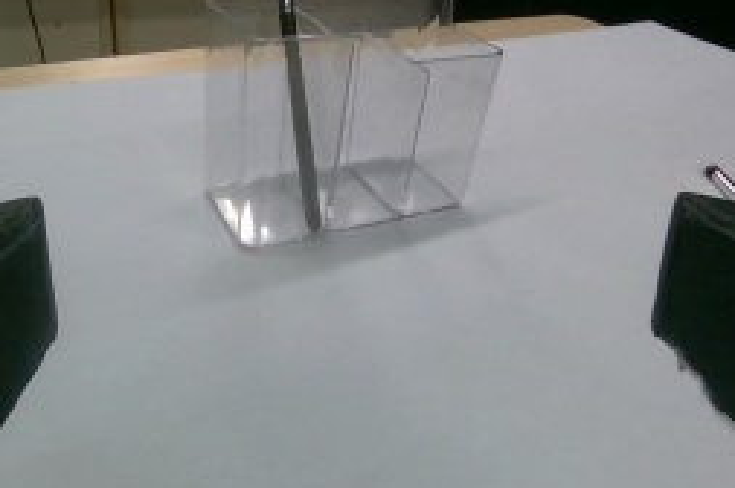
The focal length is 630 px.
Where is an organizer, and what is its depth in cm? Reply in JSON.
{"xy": [399, 74], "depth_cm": 26.7}
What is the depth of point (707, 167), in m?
0.39
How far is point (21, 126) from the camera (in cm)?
36.8
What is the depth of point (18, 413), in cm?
20.3
